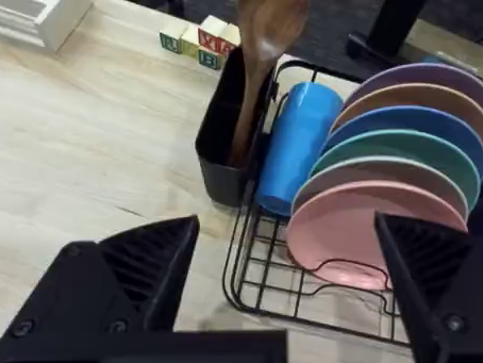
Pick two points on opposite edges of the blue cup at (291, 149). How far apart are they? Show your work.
Physical span: about 16.2 cm
Endpoints: (263, 208), (322, 85)
Apparent span = sqrt((322 - 263)^2 + (208 - 85)^2) = 136 px
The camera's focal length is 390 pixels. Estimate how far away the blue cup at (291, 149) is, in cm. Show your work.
Distance = focal length * physical span / apparent span = 390 * 16.2 / 136 = 46.5 cm
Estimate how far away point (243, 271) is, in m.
0.443
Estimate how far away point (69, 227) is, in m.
0.436
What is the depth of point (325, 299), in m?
0.449
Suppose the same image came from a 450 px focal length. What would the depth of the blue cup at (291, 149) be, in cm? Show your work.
Distance = focal length * physical span / apparent span = 450 * 16.2 / 136 = 53.6 cm
